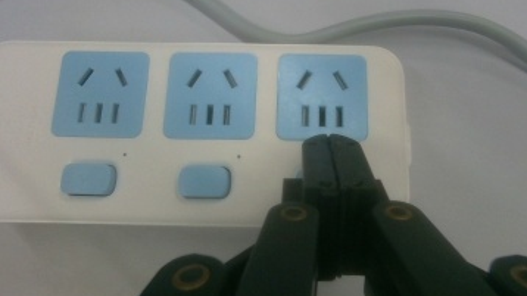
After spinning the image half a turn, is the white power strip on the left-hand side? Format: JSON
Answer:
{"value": "no"}
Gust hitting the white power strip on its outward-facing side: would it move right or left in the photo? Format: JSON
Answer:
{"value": "right"}
